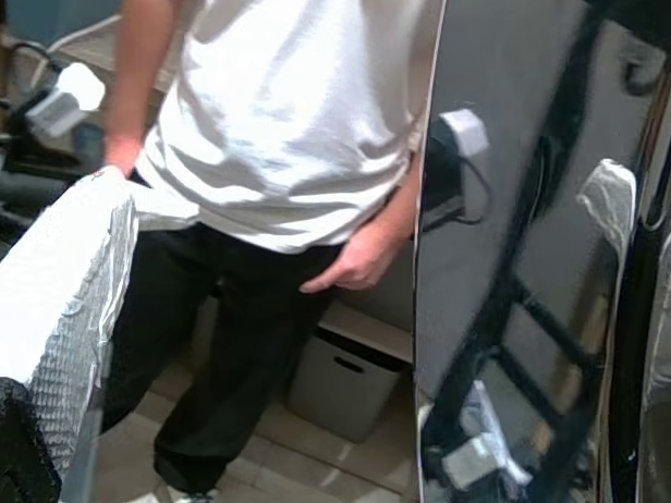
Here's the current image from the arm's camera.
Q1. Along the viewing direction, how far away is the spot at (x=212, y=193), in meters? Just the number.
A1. 1.01

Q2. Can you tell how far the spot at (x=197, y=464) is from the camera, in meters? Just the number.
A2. 1.49

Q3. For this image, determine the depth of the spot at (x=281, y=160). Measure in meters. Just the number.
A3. 0.96

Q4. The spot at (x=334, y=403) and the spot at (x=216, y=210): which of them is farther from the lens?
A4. spot at (x=334, y=403)

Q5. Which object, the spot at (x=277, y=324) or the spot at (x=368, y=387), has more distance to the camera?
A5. spot at (x=368, y=387)

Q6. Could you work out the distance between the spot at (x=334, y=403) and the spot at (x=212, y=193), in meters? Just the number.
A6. 0.96

